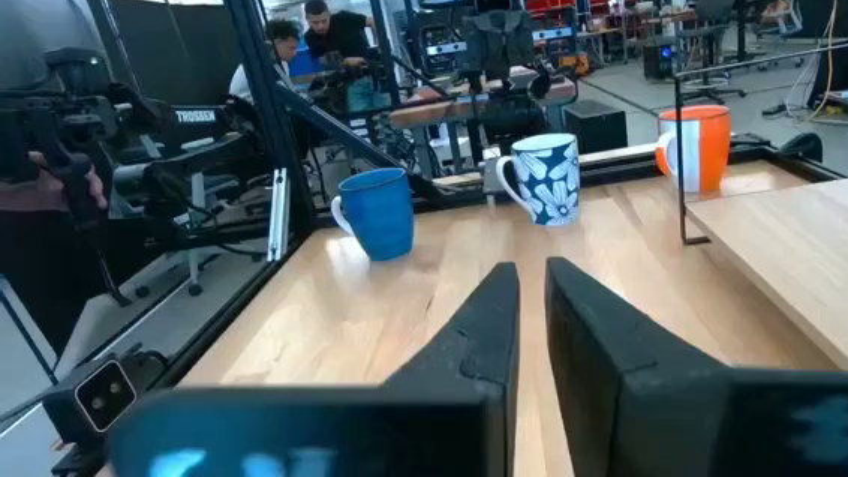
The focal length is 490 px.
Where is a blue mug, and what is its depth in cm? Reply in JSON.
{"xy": [370, 207], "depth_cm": 59.4}
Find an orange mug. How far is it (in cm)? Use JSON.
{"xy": [707, 126], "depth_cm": 61.2}
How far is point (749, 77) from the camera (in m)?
4.494
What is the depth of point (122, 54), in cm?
316.0
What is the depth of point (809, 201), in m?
0.468
